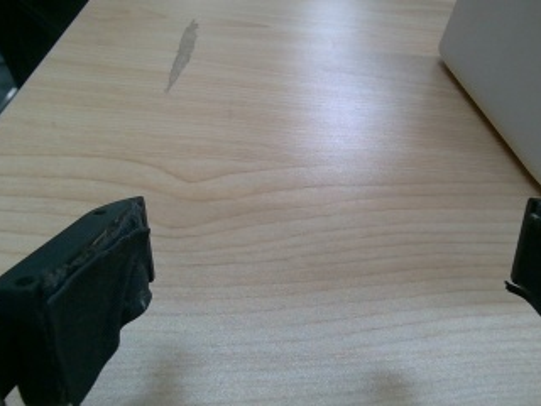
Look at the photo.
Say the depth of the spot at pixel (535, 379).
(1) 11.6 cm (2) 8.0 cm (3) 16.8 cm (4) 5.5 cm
(1) 11.6 cm
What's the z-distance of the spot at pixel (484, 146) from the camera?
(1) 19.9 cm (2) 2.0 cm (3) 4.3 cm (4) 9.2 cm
(1) 19.9 cm
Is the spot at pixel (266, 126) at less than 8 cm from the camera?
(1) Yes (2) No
(2) No
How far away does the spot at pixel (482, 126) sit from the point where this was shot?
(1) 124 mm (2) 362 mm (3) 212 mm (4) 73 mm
(3) 212 mm
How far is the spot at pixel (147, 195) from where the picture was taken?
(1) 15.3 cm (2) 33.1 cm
(1) 15.3 cm
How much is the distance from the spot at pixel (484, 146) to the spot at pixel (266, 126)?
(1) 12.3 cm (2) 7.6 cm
(1) 12.3 cm
